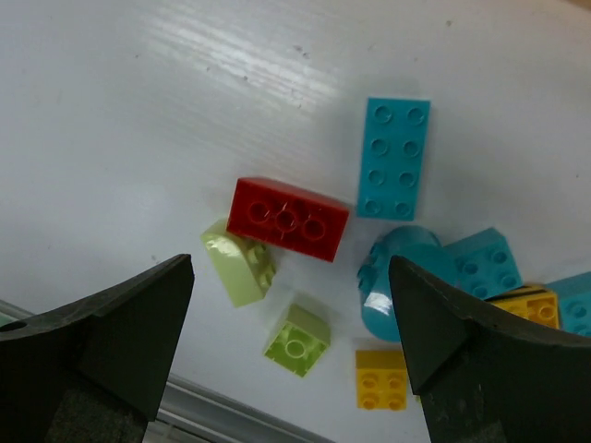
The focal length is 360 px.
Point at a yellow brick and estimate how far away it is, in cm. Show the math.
Pixel: (380, 369)
Edges: (381, 351), (381, 408)
Apparent span = 408 - 351 = 57 px
Real span ≈ 3.6 cm
Depth = focal length * real span / apparent span = 360 * 3.6 / 57 = 22.7 cm
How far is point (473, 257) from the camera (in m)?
0.20
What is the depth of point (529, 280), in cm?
21.8
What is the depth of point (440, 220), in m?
0.21
